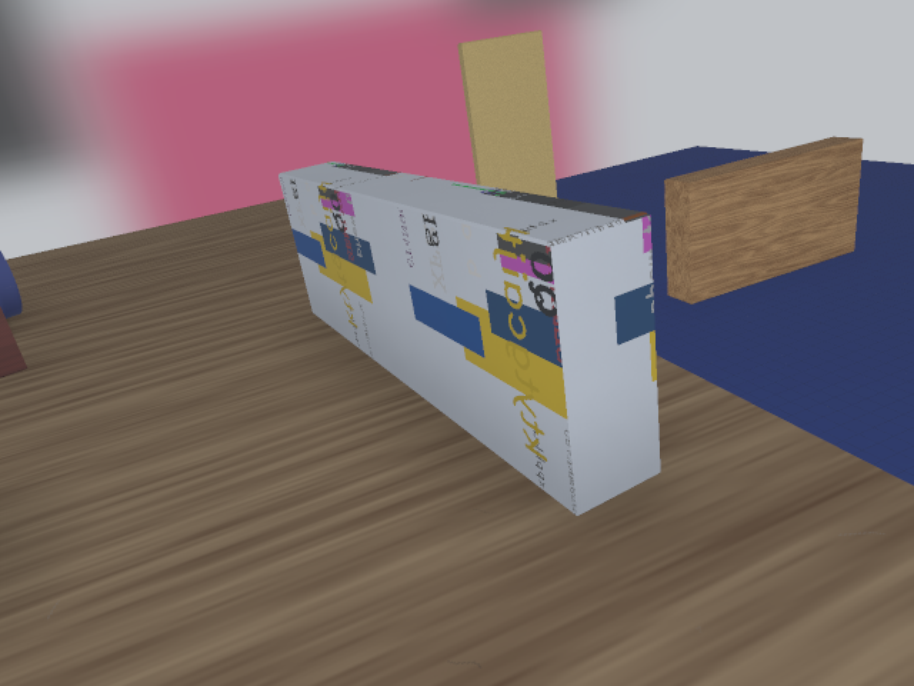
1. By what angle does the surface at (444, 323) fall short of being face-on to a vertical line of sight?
~90 deg.
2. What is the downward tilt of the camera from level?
~23 deg.
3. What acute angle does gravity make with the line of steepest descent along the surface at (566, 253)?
~0 deg.
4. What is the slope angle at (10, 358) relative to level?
~90 deg.
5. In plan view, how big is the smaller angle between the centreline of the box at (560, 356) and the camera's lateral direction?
~61 deg.
